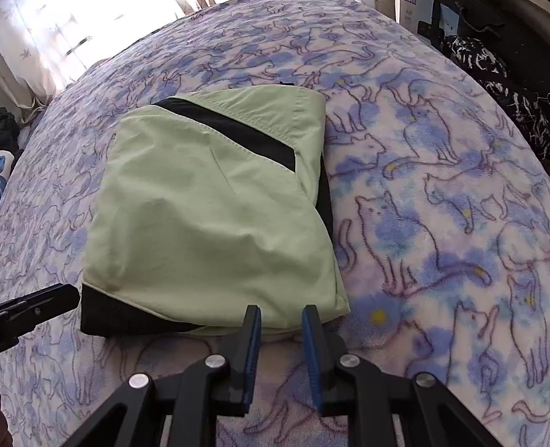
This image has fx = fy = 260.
Operator: Between the spot at (271, 374) and the spot at (379, 136), which is further from where the shot was taken?
Robot: the spot at (379, 136)
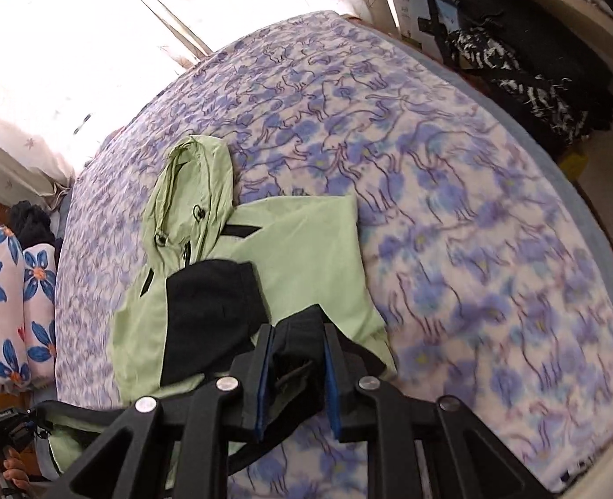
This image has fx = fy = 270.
Operator: Between the spot at (197, 152) and the spot at (276, 202), which is further from where the shot was taken?
Robot: the spot at (197, 152)
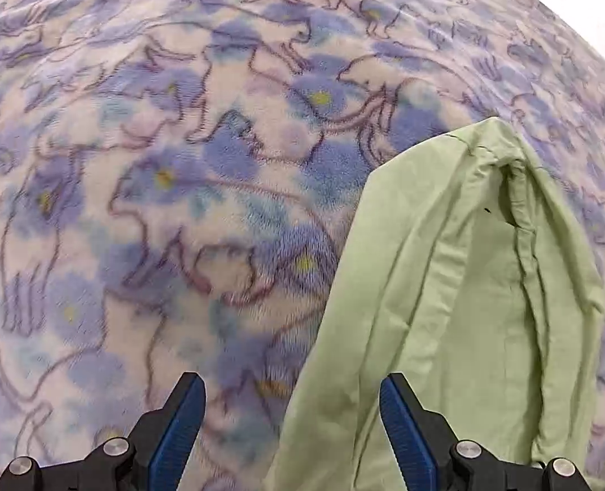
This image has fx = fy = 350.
Operator: Between the spot at (129, 345) and the spot at (554, 241), which is further from where the shot was taken?
Robot: the spot at (554, 241)
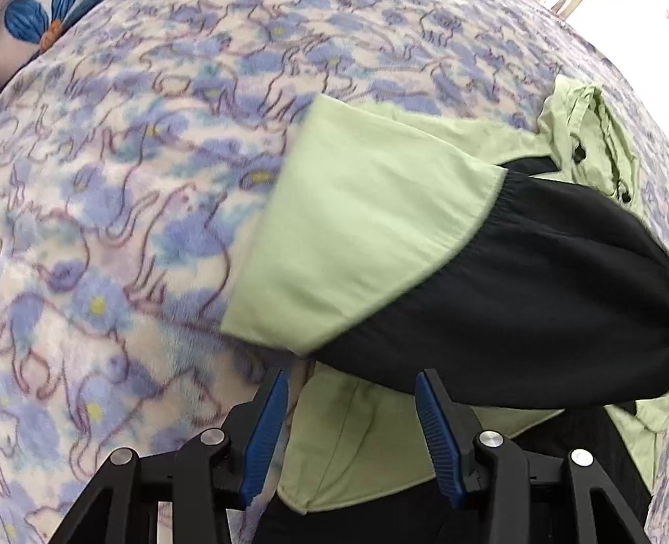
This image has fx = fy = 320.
Operator: Between the spot at (464, 58) and the spot at (75, 309), which is further from where the shot was taken?
Robot: the spot at (464, 58)
